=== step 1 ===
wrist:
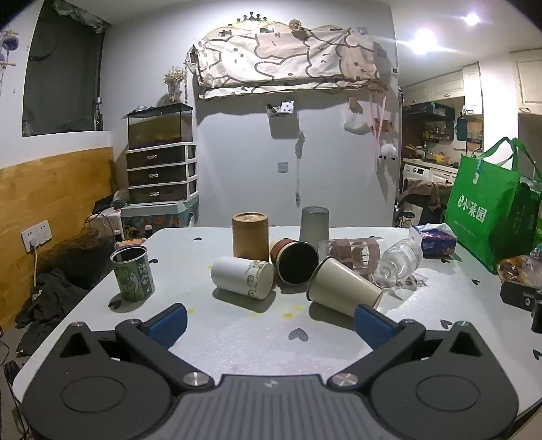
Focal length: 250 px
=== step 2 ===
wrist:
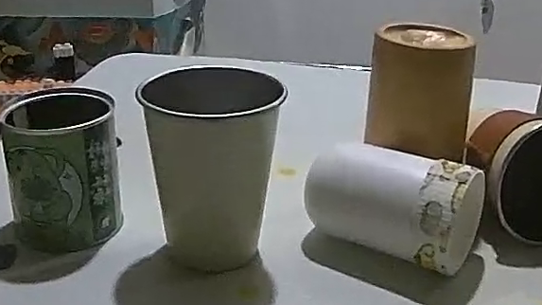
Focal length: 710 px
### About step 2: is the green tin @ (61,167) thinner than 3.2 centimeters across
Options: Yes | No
No

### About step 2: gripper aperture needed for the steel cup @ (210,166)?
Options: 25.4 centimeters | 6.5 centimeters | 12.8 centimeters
6.5 centimeters

